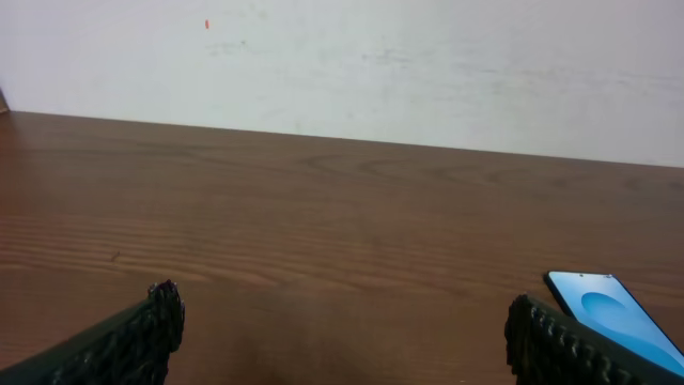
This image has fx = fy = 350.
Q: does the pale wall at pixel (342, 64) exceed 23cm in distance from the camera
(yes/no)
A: Yes
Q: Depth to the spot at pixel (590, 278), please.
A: 34.9cm
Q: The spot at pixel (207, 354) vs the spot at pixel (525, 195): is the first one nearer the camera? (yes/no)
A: Yes
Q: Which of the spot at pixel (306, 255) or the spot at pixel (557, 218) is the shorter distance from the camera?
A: The spot at pixel (306, 255)
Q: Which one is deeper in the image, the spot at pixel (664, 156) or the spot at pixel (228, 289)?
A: The spot at pixel (664, 156)
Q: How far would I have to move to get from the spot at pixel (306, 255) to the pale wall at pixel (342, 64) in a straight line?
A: 33.3cm
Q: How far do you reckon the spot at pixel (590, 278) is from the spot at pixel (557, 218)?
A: 12.5cm
